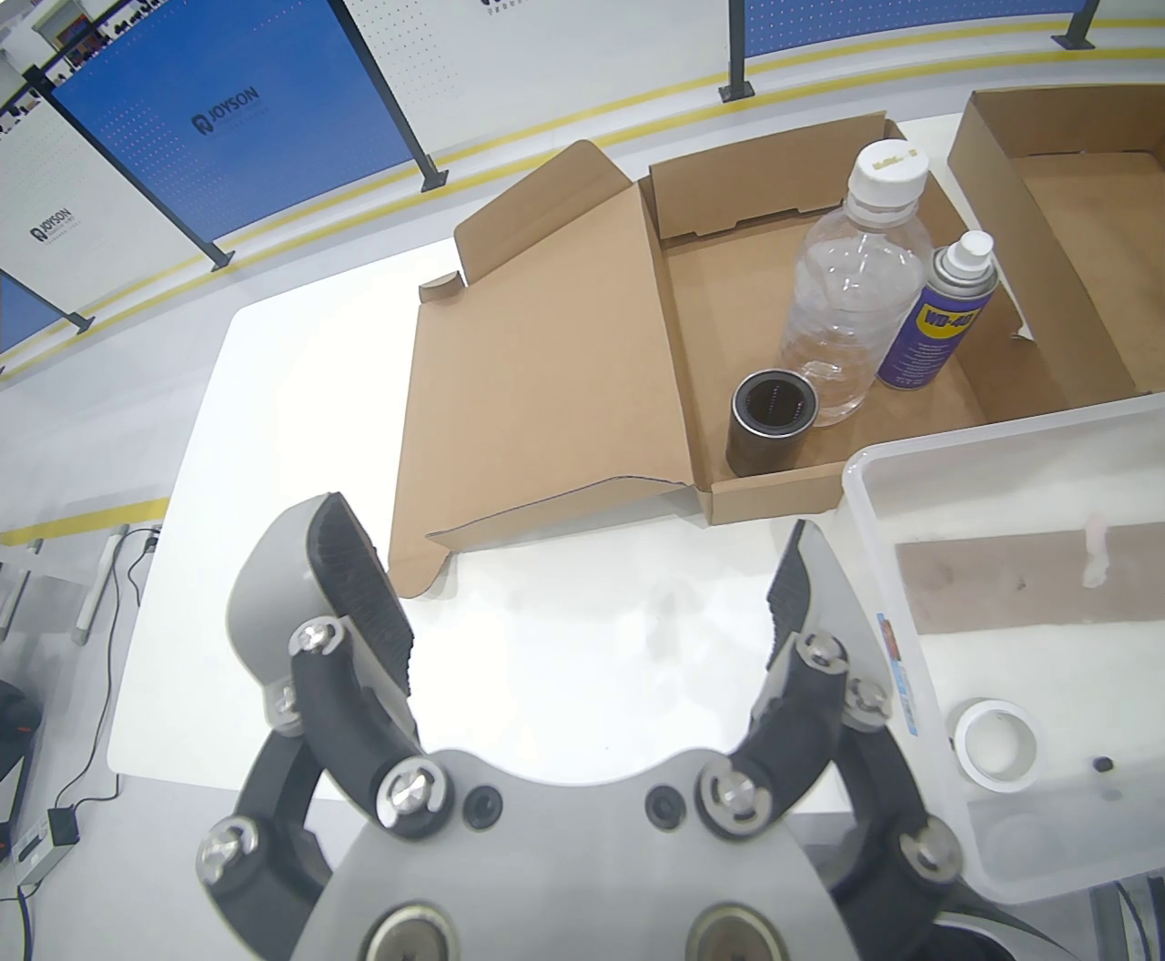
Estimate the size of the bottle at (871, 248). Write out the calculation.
Actual size ≈ 12.5 cm
Edges: (803, 376), (923, 153)
Size in pixels = √((923 - 803)² + (376 - 153)²) = 253 px
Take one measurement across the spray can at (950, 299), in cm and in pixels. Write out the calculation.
Actual size ≈ 11.1 cm
Edges: (908, 389), (983, 232)
Size in pixels = √((983 - 908)² + (389 - 232)²) = 174 px
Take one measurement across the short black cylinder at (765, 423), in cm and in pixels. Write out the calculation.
Actual size ≈ 4.6 cm
Edges: (729, 419), (808, 428)
Size in pixels = √((808 - 729)² + (428 - 419)²) = 80 px
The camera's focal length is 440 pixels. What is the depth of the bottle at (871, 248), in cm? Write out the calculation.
Depth = focal length · actual size / size in pixels = 440 · 12.5 / 253 = 21.7 cm
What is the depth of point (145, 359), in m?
2.381
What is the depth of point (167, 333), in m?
2.412
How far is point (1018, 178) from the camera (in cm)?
28.7
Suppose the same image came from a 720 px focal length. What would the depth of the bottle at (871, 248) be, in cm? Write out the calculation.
Depth = focal length · actual size / size in pixels = 720 · 12.5 / 253 = 35.6 cm
